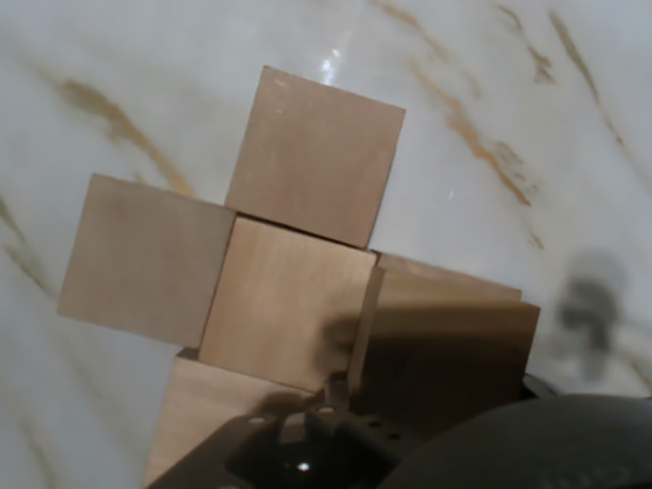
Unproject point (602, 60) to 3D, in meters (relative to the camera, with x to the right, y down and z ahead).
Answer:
(0.133, -0.089, 0.299)

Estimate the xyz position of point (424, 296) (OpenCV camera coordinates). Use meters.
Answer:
(0.030, 0.016, 0.188)

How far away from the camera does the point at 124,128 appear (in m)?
0.300

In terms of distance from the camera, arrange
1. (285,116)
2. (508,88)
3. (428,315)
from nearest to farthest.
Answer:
(428,315), (285,116), (508,88)

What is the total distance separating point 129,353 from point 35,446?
0.216 feet

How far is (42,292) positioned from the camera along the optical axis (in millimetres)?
303

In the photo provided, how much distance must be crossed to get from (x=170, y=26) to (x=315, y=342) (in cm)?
17.0

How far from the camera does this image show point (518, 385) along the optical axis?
18.8 cm

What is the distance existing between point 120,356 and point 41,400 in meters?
0.045

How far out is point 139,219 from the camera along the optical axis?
241mm

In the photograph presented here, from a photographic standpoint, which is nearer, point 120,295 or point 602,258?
point 120,295

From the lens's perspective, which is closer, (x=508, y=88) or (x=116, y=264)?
(x=116, y=264)

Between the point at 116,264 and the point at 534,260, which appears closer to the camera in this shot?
the point at 116,264

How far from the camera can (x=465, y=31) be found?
11.73 inches

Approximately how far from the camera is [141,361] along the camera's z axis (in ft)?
0.997

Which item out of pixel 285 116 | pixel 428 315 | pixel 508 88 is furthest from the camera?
pixel 508 88

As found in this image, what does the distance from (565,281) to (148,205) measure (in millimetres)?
200

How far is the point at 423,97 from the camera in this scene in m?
0.299

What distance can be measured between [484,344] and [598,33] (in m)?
0.191

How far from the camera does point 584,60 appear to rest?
299 mm

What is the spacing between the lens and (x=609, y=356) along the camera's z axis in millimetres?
304

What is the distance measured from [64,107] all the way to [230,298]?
0.138m

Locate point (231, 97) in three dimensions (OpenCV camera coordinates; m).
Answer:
(-0.046, -0.072, 0.299)
